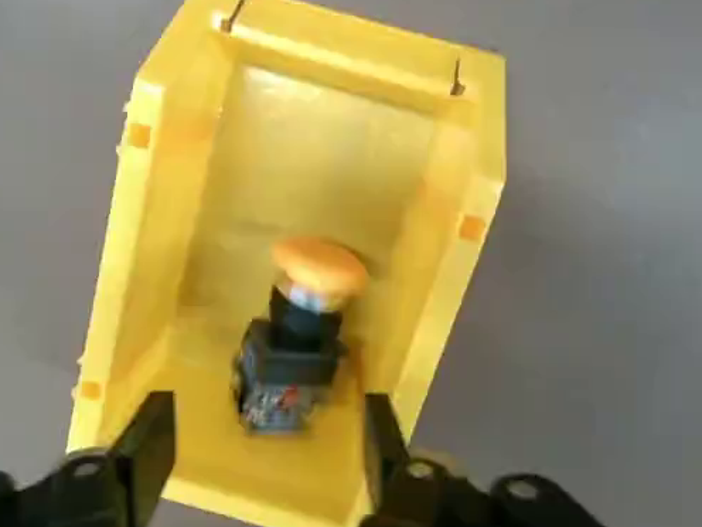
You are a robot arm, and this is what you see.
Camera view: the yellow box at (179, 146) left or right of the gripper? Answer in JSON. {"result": "left"}
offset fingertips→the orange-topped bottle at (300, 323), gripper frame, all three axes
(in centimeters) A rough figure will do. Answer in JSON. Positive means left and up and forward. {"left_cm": -1, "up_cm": 1, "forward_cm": 7}
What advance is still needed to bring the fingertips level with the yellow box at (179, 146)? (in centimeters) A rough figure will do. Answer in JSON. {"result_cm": 4}
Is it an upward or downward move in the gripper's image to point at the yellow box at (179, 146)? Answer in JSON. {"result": "up"}
